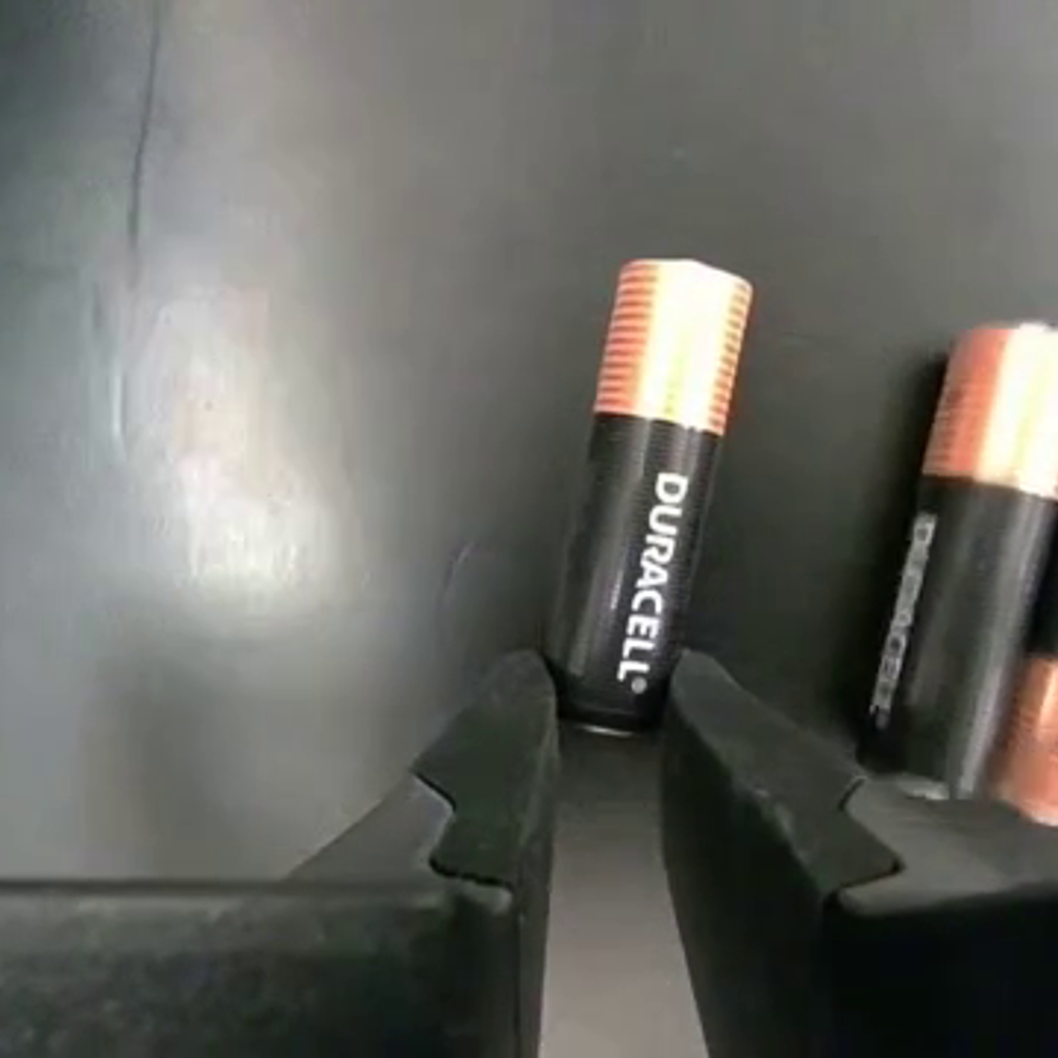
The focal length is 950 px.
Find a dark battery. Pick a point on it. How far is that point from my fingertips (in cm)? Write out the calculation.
Where the fingertips would meet: at (599, 705), depth ≈ 11.0 cm
Dark battery: at (683, 304), depth ≈ 9.8 cm
Ahead = object depth - fingertip depth = 9.8 - 11.0 = -1.2 cm
Right of the fingertips ≈ 0.8 cm
Down from the fingertips ≈ -4.3 cm
Total distance = sqrt(ahead^2 + right^2 + down^2) = sqrt((-1.2)^2 + 0.8^2 + (-4.3)^2) = 4.5 cm
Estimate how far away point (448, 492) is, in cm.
11.1
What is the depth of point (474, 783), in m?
0.073
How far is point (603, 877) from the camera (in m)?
0.116
